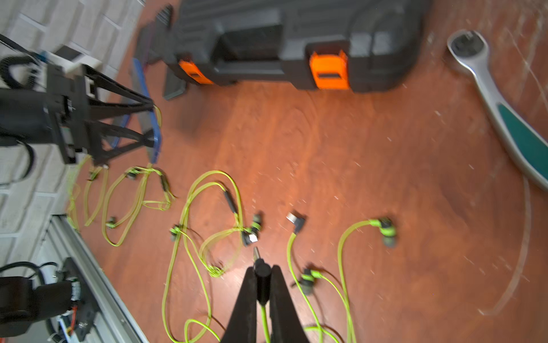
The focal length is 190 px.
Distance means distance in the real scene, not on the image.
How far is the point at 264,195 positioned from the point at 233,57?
200 millimetres

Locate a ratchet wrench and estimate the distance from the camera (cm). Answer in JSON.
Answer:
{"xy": [489, 98], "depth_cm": 16.7}

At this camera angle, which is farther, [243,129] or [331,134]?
[243,129]

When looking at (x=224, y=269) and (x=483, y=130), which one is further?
(x=224, y=269)

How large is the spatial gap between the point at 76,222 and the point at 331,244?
0.669 metres

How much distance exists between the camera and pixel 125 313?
14.08 inches

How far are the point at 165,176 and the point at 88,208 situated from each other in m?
0.308

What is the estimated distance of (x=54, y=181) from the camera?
57.8cm

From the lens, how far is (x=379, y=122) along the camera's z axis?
0.212 m

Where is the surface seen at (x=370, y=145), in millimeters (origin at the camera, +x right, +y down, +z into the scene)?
(117, -23, 212)

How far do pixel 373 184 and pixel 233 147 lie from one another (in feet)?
0.662

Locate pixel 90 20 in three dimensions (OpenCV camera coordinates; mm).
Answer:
(-513, -407, 567)

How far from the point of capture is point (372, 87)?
20.4 cm

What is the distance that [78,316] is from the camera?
0.408m

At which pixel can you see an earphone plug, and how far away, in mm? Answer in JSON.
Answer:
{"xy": [263, 277], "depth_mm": 82}

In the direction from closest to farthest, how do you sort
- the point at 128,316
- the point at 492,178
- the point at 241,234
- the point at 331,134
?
the point at 492,178
the point at 331,134
the point at 241,234
the point at 128,316

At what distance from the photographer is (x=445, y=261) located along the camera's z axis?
16.6 cm

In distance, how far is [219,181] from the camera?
0.309 meters

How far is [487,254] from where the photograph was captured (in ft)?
0.511
